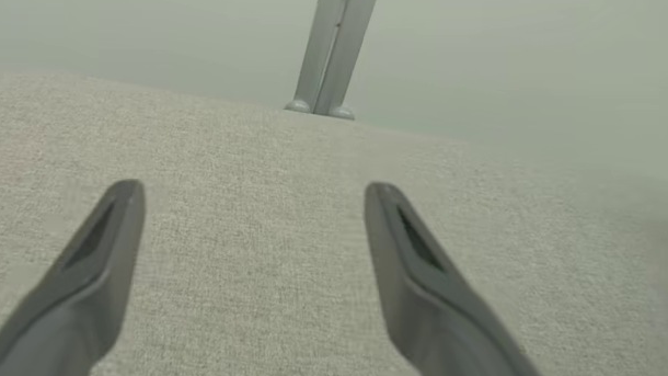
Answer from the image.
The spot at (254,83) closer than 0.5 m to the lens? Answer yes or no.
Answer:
no
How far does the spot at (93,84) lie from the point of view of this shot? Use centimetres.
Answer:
40.4
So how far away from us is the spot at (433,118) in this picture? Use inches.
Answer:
32.9
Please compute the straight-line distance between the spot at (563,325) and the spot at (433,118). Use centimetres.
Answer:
56.9
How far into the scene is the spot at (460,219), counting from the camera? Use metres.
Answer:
0.352
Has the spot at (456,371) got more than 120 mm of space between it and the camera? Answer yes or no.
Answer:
no
